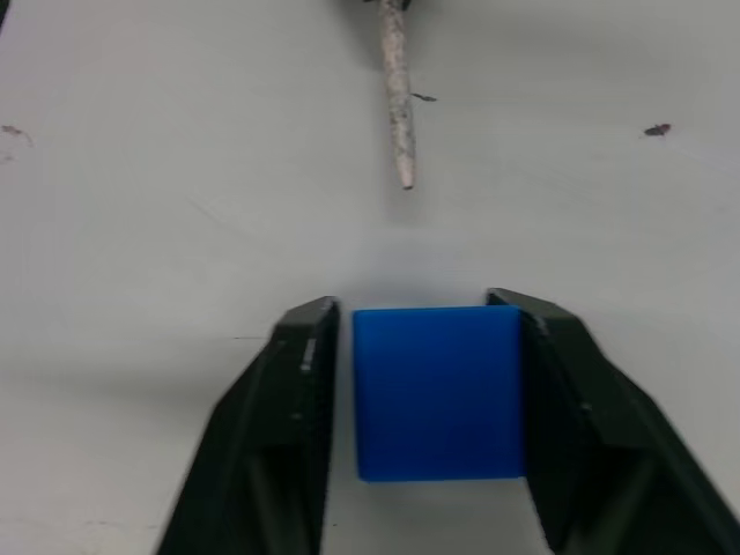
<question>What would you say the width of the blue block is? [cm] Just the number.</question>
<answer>2.8</answer>
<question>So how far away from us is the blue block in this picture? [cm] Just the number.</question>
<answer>7.8</answer>
